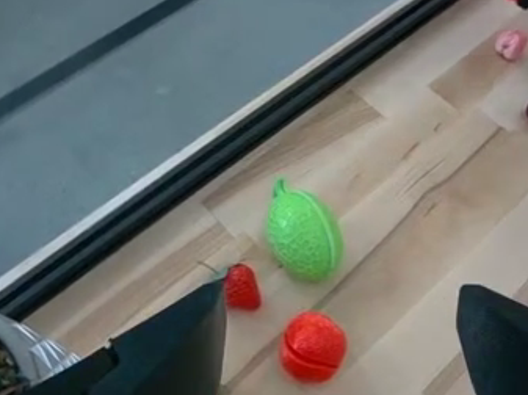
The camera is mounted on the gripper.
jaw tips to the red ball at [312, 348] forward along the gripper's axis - 0.17 metres
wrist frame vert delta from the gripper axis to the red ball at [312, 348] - down: 0.13 metres
